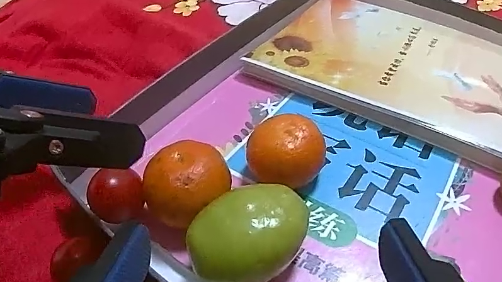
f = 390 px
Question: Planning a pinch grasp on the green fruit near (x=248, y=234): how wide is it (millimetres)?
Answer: Something like 51 millimetres.

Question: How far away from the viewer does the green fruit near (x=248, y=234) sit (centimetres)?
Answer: The camera is 14 centimetres from the green fruit near (x=248, y=234).

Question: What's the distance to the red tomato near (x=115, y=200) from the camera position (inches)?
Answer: The depth is 6 inches.

